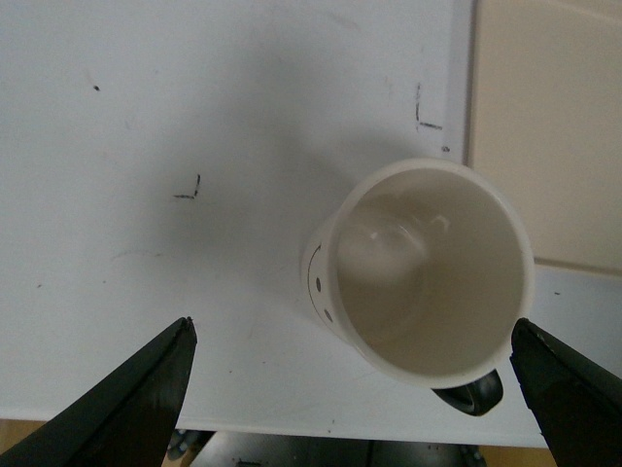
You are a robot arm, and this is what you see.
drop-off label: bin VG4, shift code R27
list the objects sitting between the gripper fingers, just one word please mug
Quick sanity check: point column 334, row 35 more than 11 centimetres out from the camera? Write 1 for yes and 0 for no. 1
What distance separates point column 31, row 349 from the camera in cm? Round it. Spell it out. Twenty centimetres
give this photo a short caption white mug near a robot gripper
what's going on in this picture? a white mug with a black handle sits on a white surface with small black marks, between two dark gripper fingers.
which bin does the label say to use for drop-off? the label says bin VG4.
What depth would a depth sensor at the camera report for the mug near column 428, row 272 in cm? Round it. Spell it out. Twenty-four centimetres
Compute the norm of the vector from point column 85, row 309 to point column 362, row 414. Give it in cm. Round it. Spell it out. Seventeen centimetres
